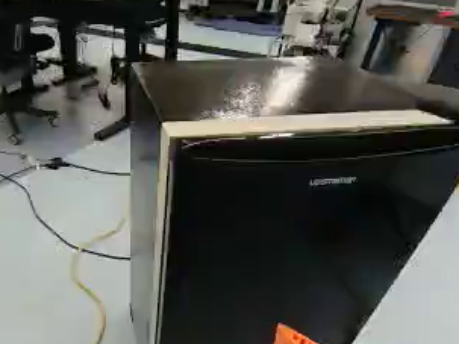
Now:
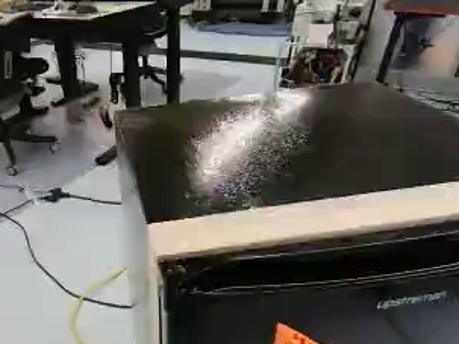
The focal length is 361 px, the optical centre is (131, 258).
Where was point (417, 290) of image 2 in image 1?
[335, 174]
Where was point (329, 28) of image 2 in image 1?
[316, 28]
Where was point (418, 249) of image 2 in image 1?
[336, 144]
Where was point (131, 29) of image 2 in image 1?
[134, 15]
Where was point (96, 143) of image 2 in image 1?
[94, 120]
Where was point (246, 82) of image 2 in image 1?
hidden
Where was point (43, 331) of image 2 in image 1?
[46, 273]
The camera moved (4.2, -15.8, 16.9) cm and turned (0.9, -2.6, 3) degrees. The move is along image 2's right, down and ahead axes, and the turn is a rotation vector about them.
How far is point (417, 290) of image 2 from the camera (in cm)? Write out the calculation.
In image 1: (335, 174)
Lens distortion: small
With the camera's turn undone = (335, 174) rotated by (-0.9, 2.6, -3) degrees = (352, 167)
Shift in y = 167 - 290 = -123 px
Pixels from centre = 167 - 258 = -91 px
Depth = (focal length * move down - pixels from centre * move ahead) / shift = (361 * (-15.8) - (-91) * 16.9) / (-123) = (-5703.8 - (-1537.9)) / (-123) = -4165.9 / (-123) = 33.9 cm
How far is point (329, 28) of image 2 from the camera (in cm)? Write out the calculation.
In image 1: (316, 28)
Lens distortion: small
With the camera's turn undone = (316, 28) rotated by (-0.9, 2.6, -3) degrees = (323, 21)
Shift in y = 21 - 28 = -7 px, too small to triangulate
Estimated depth ~ 242.3 cm
